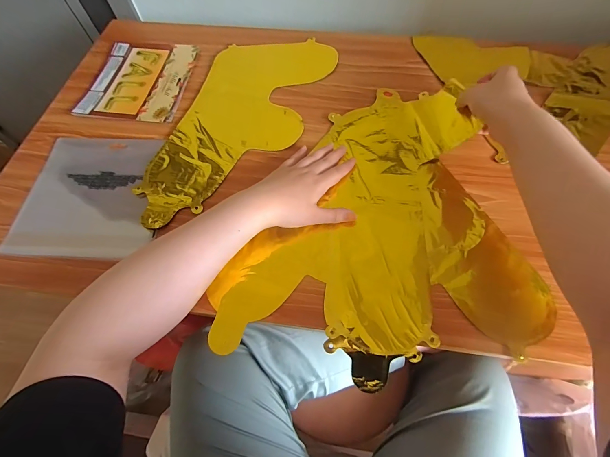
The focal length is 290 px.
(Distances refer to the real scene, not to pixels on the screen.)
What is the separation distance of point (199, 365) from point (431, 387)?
1.360 ft

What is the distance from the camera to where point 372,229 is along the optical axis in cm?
38.2

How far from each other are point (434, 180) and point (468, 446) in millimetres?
405

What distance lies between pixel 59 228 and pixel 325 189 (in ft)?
1.25

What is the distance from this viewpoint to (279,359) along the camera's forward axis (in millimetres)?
474

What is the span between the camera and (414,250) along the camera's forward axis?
0.37m

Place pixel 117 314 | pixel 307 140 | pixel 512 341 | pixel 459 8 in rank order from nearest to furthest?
1. pixel 117 314
2. pixel 512 341
3. pixel 307 140
4. pixel 459 8

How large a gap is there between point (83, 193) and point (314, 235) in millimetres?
342

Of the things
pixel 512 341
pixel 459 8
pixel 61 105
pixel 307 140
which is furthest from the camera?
pixel 459 8

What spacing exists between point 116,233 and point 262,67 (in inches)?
14.29

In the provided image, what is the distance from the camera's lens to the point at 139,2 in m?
0.73

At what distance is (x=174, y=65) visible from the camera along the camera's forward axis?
528 mm

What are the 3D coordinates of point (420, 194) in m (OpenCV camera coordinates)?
(0.160, -0.047, 0.402)

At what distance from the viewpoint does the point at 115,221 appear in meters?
0.46

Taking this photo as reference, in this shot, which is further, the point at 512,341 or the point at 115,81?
the point at 115,81

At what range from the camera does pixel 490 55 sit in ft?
1.70

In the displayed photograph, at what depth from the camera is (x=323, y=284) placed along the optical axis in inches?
13.85

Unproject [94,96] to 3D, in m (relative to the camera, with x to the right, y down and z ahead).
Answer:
(-0.359, -0.226, 0.498)

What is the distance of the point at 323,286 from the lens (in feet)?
1.15

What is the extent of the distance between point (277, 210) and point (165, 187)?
180 mm

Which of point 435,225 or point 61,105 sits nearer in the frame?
point 435,225

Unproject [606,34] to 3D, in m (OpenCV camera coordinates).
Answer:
(0.609, -0.392, 0.590)

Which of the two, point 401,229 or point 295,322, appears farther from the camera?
point 401,229
